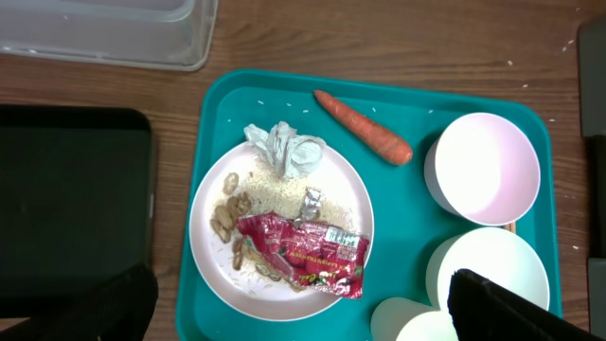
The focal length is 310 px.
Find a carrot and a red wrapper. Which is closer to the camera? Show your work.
Carrot: pixel (388, 145), depth ≈ 33.0 cm
Red wrapper: pixel (314, 252), depth ≈ 29.9 cm
Depths: 29.9 < 33.0
Closer to the camera: red wrapper
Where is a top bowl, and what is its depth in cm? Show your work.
Location: (483, 170)
Edge pixels: (434, 144), (536, 194)
Apparent size = √((536 - 434)² + (194 - 144)²) = 114 px
True size ≈ 12.2 cm
Depth = focal length × true size / apparent size = 310 × 12.2 / 114 = 33.2 cm
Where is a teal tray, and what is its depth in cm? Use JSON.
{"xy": [415, 225], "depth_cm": 34.8}
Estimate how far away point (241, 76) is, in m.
0.336
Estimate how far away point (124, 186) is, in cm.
31.5
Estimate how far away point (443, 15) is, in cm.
40.0
